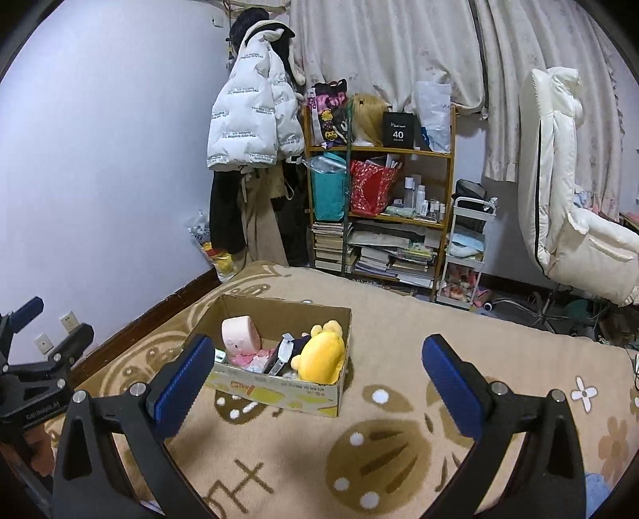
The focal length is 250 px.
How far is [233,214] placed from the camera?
118.4 centimetres

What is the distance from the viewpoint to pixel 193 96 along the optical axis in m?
1.033

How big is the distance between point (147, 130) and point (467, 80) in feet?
5.243

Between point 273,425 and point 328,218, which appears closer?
point 273,425

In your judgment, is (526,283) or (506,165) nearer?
(506,165)

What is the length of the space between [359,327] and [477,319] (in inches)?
11.83

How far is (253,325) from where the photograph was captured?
0.433 metres

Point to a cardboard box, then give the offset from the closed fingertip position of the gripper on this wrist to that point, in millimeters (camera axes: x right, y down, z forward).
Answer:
(279,388), offset (-54, 133, 175)

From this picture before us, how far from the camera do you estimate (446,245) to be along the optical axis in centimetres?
105.7

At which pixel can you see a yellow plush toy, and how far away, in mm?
(324, 353), 318 mm

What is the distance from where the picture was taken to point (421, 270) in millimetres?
1207

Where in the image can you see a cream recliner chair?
(570,216)

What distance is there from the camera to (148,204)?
102.3 centimetres

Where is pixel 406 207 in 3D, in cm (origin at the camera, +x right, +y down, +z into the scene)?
(43.1, -28.1, 114.0)

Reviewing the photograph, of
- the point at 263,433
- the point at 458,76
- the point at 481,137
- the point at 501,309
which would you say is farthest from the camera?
the point at 501,309

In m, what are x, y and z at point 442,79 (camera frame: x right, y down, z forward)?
(0.575, -0.859, 0.791)

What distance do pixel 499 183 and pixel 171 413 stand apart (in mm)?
1478

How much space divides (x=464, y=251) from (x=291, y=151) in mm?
918

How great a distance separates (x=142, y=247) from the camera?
1.045m

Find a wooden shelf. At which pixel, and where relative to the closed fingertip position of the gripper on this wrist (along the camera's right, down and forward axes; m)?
(379, 217), offset (0.292, -0.265, 1.019)

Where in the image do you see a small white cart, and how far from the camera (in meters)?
(467,255), 0.989 meters

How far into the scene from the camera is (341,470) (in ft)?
0.845
